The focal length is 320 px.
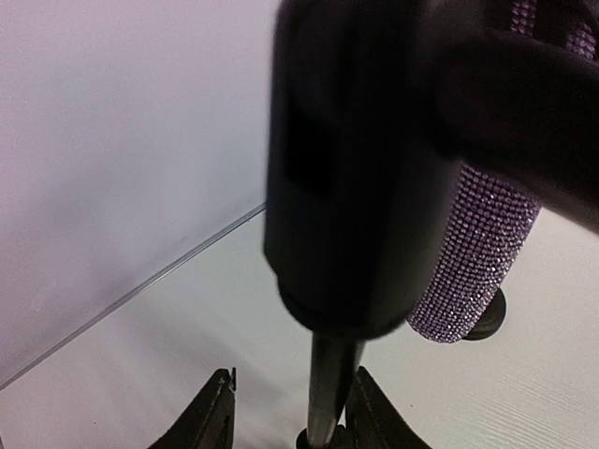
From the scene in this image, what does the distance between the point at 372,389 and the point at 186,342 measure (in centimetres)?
30.9

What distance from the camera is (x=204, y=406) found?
6.9cm

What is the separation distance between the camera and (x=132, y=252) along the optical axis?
392 millimetres

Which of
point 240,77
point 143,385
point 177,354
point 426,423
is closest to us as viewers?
point 426,423

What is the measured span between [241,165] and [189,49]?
0.654 ft

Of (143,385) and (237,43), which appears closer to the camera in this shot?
(143,385)

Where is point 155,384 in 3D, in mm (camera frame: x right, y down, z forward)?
(-145, 178, 290)

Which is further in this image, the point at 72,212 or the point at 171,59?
the point at 171,59

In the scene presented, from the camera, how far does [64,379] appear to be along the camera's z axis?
0.282m

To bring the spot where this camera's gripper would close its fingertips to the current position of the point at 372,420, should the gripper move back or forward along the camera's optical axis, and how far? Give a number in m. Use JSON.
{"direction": "back", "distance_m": 0.027}

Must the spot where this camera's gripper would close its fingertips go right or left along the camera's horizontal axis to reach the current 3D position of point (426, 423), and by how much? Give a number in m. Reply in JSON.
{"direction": "right", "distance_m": 0.132}

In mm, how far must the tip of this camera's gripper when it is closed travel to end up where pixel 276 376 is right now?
235

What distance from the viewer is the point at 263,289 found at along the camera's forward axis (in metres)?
0.395

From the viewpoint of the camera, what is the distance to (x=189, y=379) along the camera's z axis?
0.297m

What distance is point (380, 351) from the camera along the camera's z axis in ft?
1.036

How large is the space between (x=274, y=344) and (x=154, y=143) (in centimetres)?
27.6

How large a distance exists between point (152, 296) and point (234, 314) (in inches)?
4.68

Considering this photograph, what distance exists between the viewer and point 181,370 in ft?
1.002

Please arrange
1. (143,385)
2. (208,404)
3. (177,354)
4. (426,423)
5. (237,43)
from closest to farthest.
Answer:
(208,404)
(426,423)
(143,385)
(177,354)
(237,43)

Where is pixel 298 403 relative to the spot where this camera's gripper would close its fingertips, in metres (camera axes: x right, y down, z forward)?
(0.008, 0.127, 0.183)

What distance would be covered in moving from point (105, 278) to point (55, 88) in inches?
9.68

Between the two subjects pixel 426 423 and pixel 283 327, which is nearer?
pixel 426 423

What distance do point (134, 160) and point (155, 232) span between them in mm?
110

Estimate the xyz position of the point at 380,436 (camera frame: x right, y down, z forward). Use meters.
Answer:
(0.021, 0.050, 0.060)

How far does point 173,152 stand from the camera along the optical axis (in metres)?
0.387

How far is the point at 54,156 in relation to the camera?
0.268 meters

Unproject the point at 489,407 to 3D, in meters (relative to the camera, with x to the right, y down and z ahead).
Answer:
(0.206, 0.194, 0.244)
